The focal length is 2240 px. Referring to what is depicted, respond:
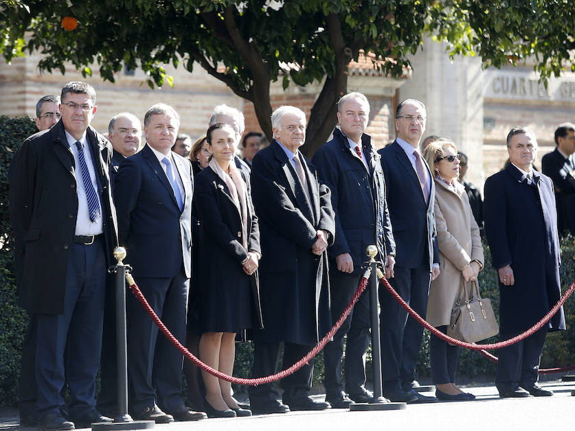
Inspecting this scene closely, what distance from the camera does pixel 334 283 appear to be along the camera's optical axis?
16.5 meters

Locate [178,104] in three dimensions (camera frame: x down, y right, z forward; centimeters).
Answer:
(-161, -158, 3259)

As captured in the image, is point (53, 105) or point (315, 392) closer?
point (53, 105)

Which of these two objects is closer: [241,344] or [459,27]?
[241,344]

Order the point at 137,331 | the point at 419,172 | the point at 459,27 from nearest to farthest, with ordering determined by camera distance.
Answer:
1. the point at 137,331
2. the point at 419,172
3. the point at 459,27

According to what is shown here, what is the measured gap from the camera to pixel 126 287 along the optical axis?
15.1 m

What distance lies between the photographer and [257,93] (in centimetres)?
2214

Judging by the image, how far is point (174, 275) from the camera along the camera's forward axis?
49.0 ft

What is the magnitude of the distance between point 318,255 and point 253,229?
1.76 ft

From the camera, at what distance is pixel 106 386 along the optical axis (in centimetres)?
1533

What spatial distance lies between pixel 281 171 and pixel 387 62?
267 inches

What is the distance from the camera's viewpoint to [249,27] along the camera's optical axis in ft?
70.3

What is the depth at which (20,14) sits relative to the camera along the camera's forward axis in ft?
65.2

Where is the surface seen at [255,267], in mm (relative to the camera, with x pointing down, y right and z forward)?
(359, -219, 15484)

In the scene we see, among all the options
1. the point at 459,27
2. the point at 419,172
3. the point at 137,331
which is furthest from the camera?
the point at 459,27

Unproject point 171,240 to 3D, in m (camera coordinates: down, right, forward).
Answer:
(0.17, -0.77, 14.90)

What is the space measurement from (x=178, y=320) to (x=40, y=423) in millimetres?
1548

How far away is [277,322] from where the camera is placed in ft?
52.0

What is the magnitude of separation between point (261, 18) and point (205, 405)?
6044 millimetres

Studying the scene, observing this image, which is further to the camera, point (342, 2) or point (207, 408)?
point (342, 2)

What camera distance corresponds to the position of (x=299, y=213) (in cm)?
1569

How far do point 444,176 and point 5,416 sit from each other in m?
4.12

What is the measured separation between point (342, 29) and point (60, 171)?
8.56 meters
